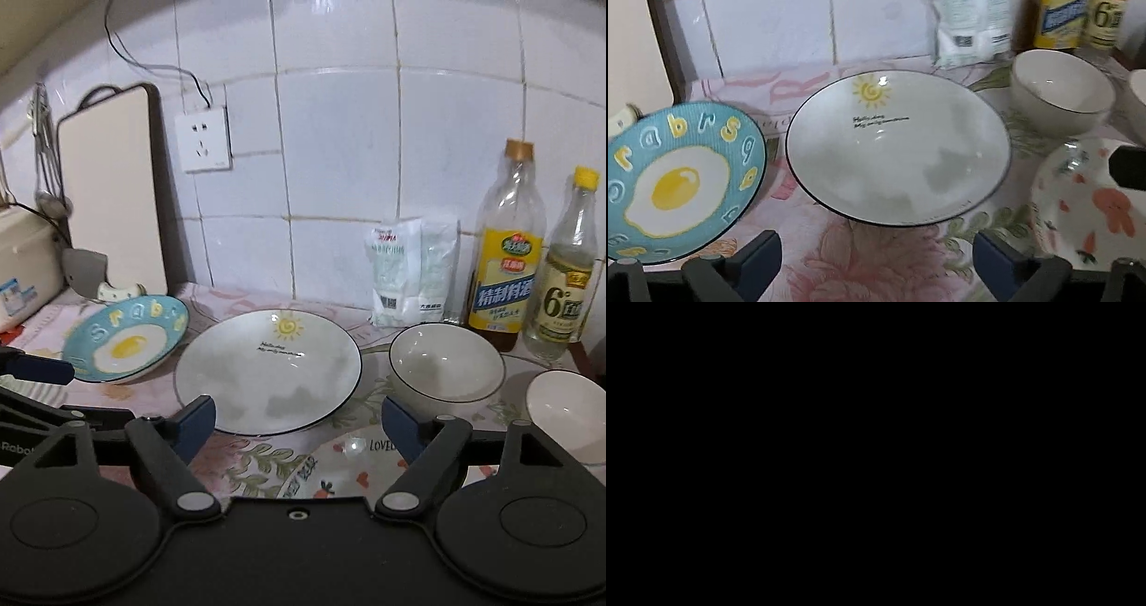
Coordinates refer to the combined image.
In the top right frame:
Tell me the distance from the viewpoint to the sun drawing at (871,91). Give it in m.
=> 0.412m
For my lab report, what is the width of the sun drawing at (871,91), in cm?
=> 3.9cm
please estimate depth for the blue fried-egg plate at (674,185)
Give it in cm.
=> 34.0cm
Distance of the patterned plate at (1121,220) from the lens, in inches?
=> 11.6in
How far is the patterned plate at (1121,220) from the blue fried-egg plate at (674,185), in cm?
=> 42.6cm
